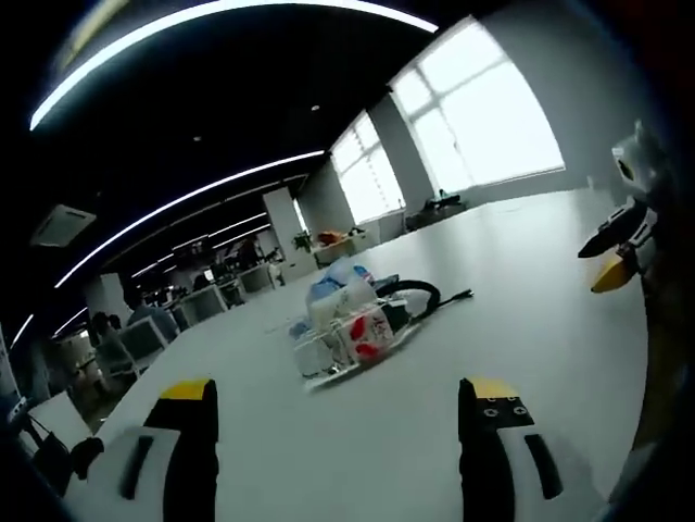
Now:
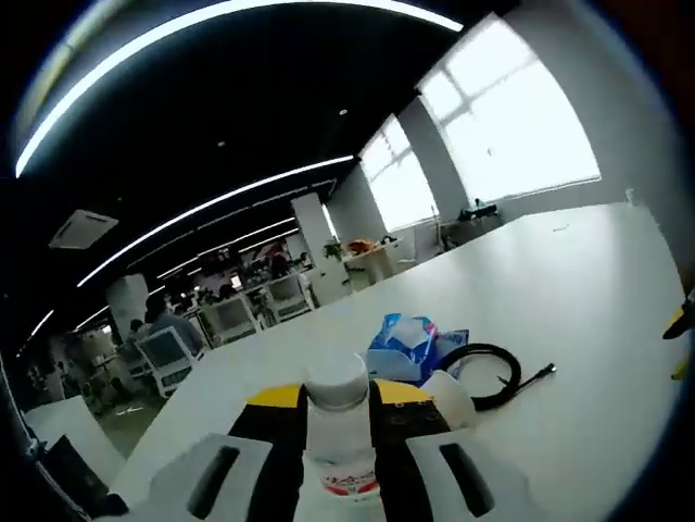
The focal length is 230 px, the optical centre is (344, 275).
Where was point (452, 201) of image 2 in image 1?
[418, 193]
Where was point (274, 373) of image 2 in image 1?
[240, 329]
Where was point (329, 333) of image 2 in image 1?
[290, 298]
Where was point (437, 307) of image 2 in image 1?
[383, 269]
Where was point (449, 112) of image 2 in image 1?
[418, 108]
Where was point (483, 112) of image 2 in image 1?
[453, 109]
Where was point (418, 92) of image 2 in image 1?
[390, 90]
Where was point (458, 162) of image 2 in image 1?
[425, 156]
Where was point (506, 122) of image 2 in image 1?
[472, 117]
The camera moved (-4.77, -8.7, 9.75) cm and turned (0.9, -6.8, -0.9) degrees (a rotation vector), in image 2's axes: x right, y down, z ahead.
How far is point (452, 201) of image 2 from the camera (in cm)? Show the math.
Match in image 1: (418, 193)
Lens distortion: too large to triangulate
Depth by eye: about 281.7 cm
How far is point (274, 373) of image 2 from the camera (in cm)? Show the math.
Match in image 1: (240, 329)
Lens distortion: too large to triangulate
Depth by eye: about 51.6 cm
